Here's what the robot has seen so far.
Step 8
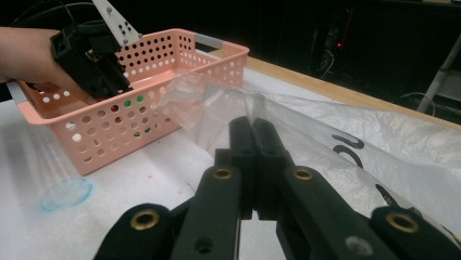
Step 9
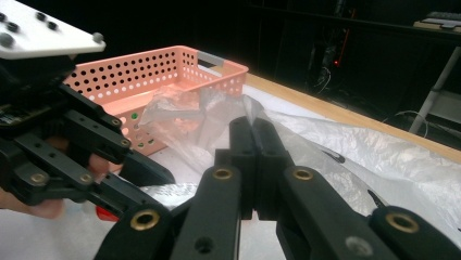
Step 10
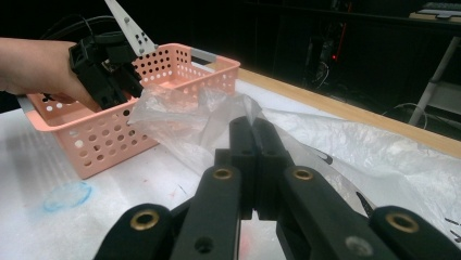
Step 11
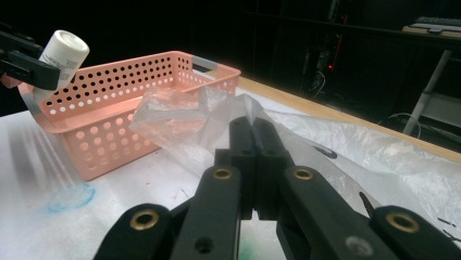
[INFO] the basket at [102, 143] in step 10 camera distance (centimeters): 28.3
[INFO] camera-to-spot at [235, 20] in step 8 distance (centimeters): 143.7
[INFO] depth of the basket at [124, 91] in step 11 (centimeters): 47.7
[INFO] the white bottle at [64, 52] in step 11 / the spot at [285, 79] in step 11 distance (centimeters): 148.1
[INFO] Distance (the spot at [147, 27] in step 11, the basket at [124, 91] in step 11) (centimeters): 71.1
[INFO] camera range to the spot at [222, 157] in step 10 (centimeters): 8.7
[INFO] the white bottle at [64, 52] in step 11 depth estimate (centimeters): 21.9
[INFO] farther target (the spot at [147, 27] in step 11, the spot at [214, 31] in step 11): spot at [214, 31] in step 11
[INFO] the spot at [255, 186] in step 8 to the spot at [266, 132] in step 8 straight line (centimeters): 2.4
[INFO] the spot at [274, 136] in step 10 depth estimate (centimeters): 9.4
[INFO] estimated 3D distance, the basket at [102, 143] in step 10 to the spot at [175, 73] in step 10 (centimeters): 29.8
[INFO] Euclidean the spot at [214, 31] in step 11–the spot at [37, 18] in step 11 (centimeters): 85.2
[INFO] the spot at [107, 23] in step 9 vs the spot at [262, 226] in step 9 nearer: spot at [262, 226] in step 9
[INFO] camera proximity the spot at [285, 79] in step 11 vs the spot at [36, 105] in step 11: spot at [36, 105] in step 11
